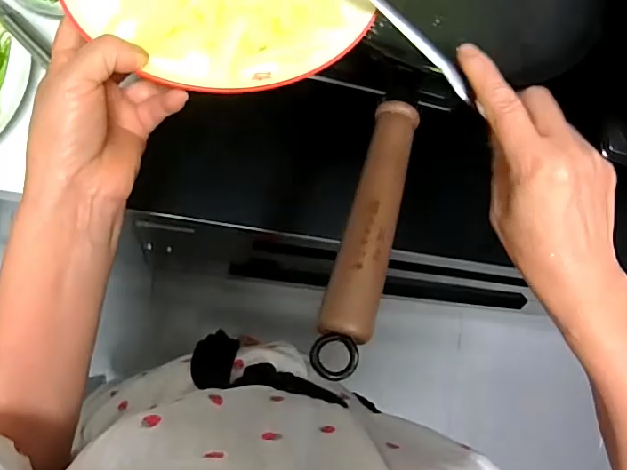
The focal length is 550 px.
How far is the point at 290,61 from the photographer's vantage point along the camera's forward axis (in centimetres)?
29.8

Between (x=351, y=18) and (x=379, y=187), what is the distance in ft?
0.34

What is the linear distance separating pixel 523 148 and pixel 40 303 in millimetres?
256

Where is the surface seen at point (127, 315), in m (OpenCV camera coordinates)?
(-0.398, 0.175, 1.124)

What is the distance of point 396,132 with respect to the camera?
341 mm

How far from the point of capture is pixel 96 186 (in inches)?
10.00

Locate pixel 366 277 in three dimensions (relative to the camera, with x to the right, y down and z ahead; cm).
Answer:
(2.9, 2.4, 30.3)

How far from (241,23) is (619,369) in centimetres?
28.4

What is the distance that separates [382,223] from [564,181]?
0.11 metres

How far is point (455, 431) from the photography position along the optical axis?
1329mm

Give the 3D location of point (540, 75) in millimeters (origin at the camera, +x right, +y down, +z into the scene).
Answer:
(202, -140, 441)

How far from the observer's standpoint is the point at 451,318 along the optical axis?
1.42 m

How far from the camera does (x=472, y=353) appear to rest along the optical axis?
54.90 inches

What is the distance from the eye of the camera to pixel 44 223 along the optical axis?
24.5 cm

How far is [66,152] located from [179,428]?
0.14m

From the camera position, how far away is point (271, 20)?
0.939 ft

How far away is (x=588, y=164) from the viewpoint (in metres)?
0.26
